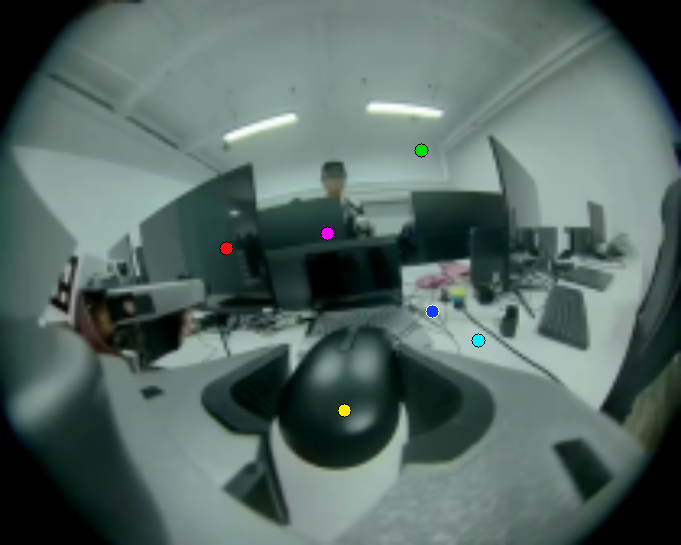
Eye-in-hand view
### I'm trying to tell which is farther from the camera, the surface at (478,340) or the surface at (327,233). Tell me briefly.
I think the surface at (327,233).

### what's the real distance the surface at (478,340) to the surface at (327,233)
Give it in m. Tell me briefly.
0.667 meters or so.

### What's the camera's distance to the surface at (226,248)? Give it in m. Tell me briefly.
Maybe 0.344 meters.

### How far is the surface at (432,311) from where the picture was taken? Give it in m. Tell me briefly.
About 0.435 meters from the camera.

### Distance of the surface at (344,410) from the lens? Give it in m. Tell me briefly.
Close to 0.059 meters.

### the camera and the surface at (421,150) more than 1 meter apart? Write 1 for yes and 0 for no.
1

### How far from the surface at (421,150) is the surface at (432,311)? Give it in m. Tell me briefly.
Close to 3.595 meters.

